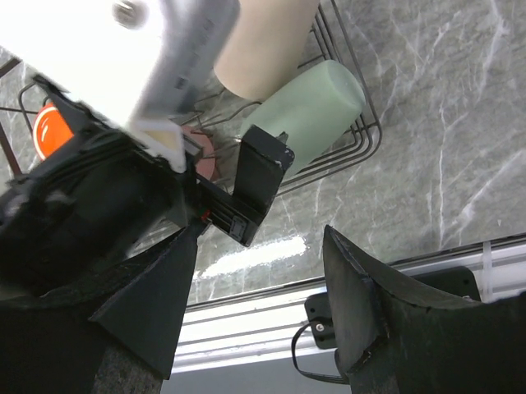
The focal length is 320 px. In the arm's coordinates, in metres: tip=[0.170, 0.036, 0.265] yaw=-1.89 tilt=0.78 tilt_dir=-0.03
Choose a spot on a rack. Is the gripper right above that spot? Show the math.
Rack: pixel (362, 139)
Where the gripper would land: (325, 183)
Gap right in the picture: about 0.041 m
Gap up in the picture: about 0.054 m
Picture right, in the arm's axes = (cos(yaw), sin(yaw)) = (cos(-1.89), sin(-1.89)) = (-0.314, -0.949)
Picture up, in the arm's axes = (-sin(yaw), cos(yaw)) = (0.949, -0.314)
Move = gap right * picture right + gap up * picture up = 0.041 * (-0.314, -0.949) + 0.054 * (0.949, -0.314) = (0.038, -0.056) m
New position = tip + move = (0.170, 0.036) + (0.038, -0.056) = (0.208, -0.020) m
Length of the move = sqrt(0.038^2 + (-0.056)^2) = 0.068 m
Lined up (within 0.02 m)? 0.068 >= 0.02, so no
